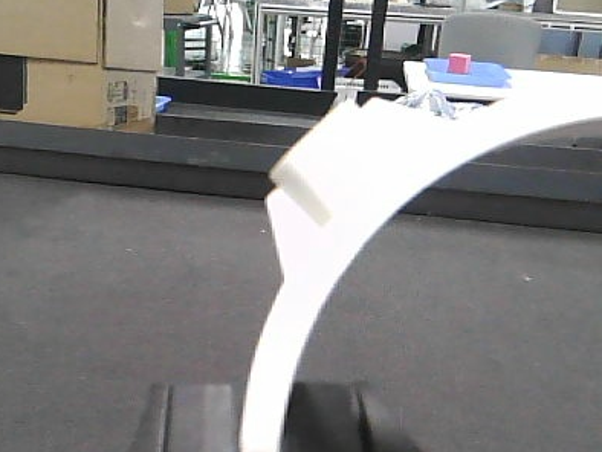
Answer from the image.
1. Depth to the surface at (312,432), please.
The depth is 100 mm.
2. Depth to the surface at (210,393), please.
The depth is 102 mm.
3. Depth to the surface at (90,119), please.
The depth is 1034 mm.
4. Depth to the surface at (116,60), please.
The depth is 1053 mm.
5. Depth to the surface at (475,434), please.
The depth is 567 mm.
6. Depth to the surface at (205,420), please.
The depth is 96 mm.
